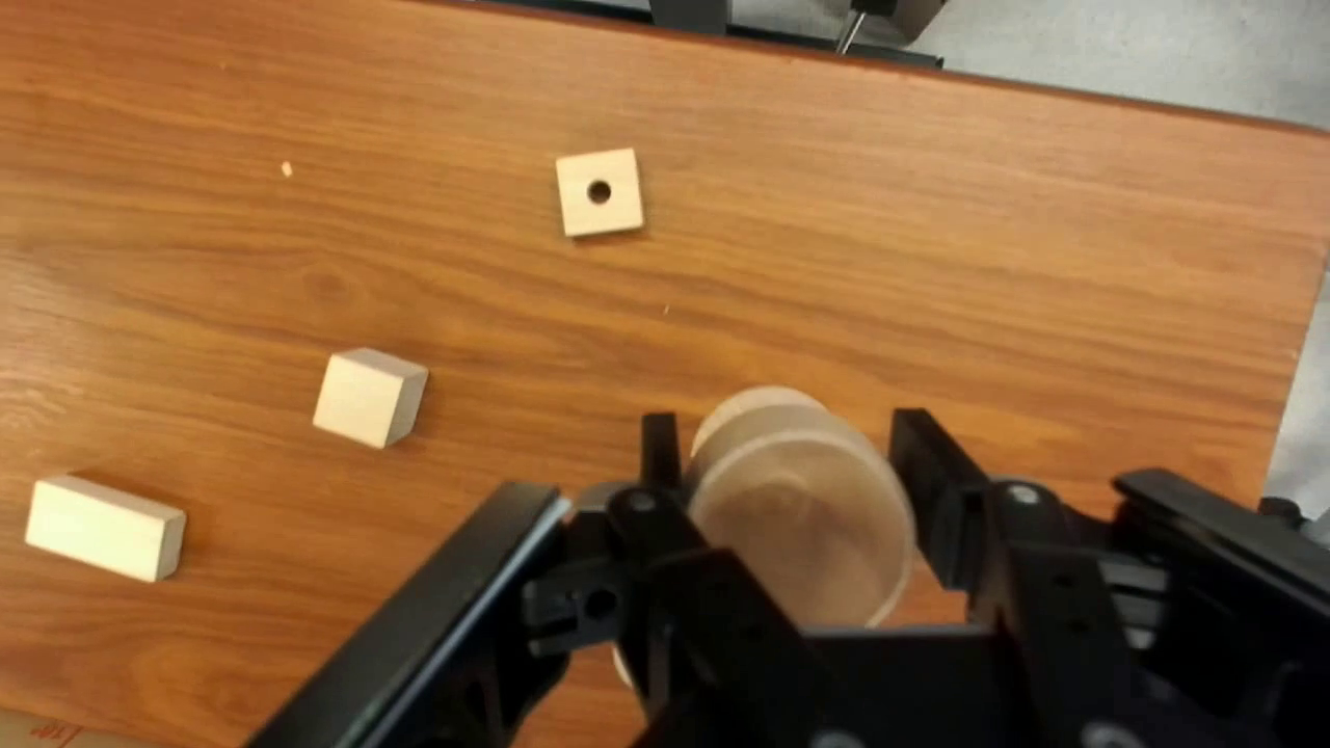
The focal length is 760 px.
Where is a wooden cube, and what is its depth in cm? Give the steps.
Location: (371, 391)
Edge pixels: (322, 383), (417, 410)
Apparent size = √((417 − 322)² + (410 − 383)²) = 99 px
Actual size ≈ 3.7 cm
Distance = focal length × actual size / apparent size = 760 × 3.7 / 99 = 28.4 cm
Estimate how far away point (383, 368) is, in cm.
30.3
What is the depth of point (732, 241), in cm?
30.9
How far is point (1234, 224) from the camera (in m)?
0.294
